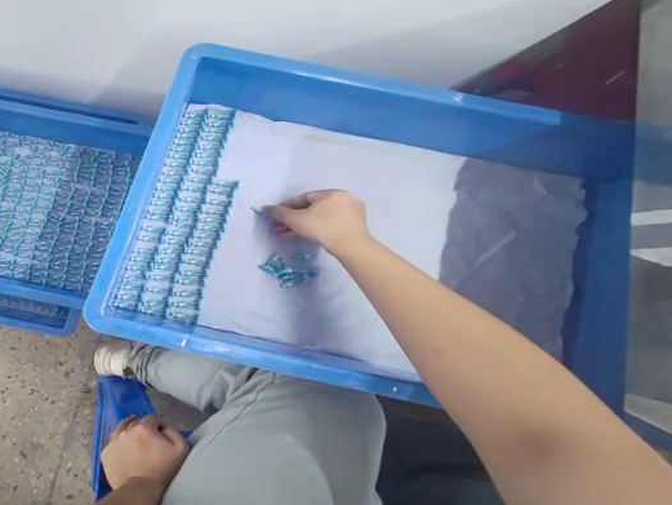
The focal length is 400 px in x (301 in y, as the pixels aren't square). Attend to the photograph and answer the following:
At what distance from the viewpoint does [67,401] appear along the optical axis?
81.3 centimetres

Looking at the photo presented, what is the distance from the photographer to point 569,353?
721mm

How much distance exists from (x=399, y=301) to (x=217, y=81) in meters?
0.40

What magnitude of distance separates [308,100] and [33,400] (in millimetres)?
971

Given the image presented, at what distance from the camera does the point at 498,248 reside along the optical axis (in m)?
0.69

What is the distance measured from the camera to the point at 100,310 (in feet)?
1.10

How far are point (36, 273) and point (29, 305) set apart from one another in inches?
6.11

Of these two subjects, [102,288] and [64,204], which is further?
[64,204]

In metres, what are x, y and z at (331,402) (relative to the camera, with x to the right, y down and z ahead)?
(-0.009, 0.220, 0.522)

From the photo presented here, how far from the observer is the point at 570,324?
2.371 feet

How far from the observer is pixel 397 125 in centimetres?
62.6

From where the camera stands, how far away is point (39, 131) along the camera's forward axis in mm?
617

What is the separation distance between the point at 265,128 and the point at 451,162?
0.826 ft

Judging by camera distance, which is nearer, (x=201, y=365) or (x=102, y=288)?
(x=102, y=288)

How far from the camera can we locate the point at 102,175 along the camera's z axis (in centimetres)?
67.6

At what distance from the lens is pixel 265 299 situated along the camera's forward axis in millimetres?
528

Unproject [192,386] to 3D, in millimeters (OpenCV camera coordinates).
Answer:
(-194, 267, 599)

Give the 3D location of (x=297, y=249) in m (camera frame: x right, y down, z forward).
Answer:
(-0.046, -0.004, 0.565)

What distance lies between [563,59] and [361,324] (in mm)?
891

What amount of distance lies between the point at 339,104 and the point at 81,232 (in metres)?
0.49
